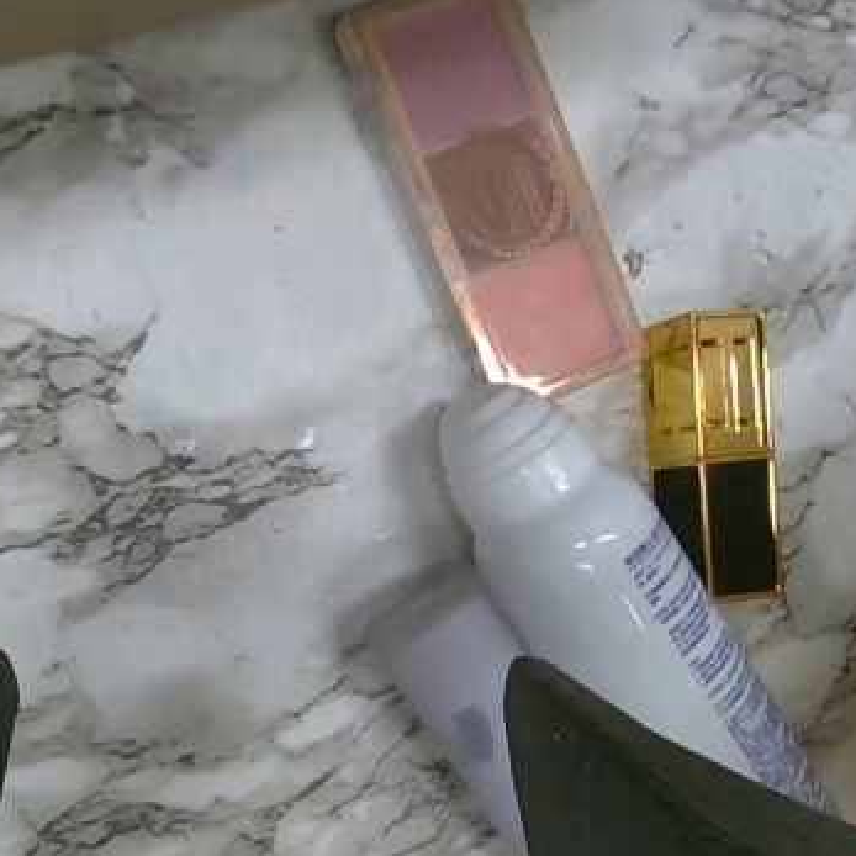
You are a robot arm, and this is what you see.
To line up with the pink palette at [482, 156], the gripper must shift right.
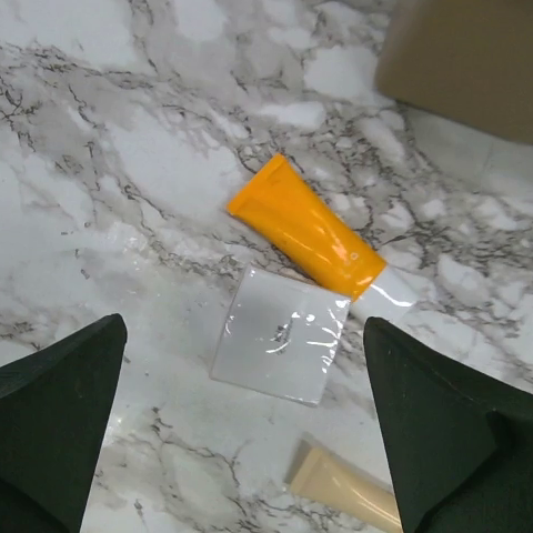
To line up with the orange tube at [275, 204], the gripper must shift right.
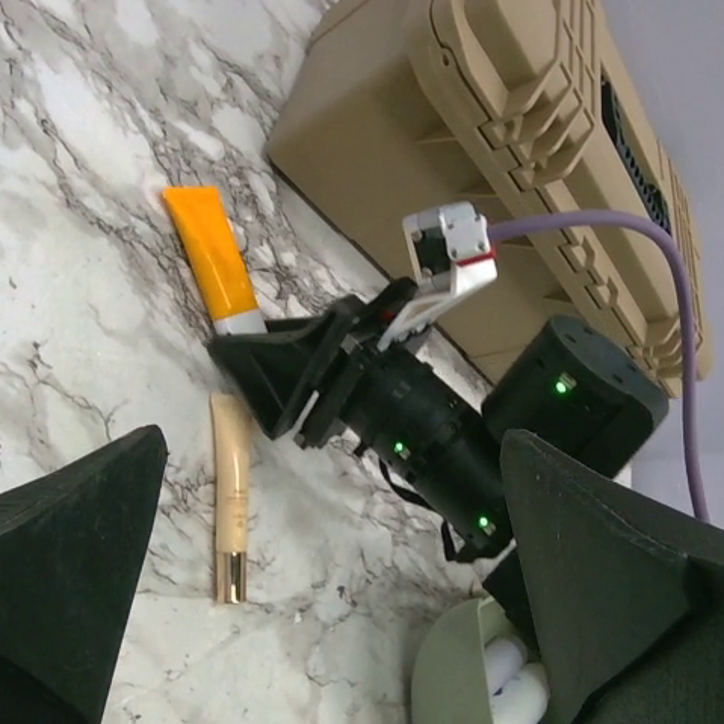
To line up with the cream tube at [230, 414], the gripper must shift left.
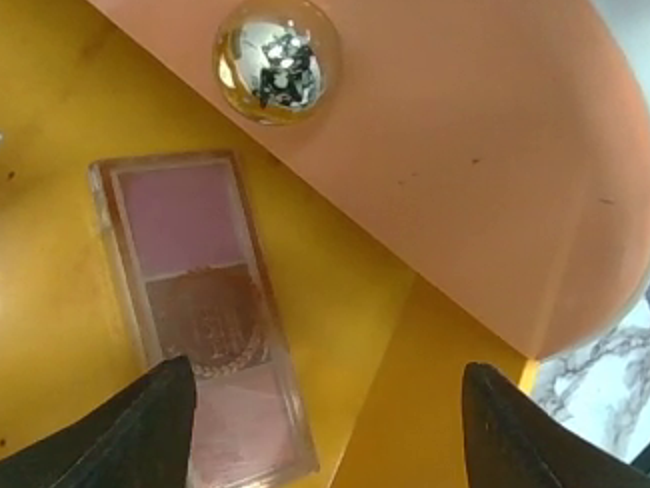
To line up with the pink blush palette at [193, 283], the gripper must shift left.
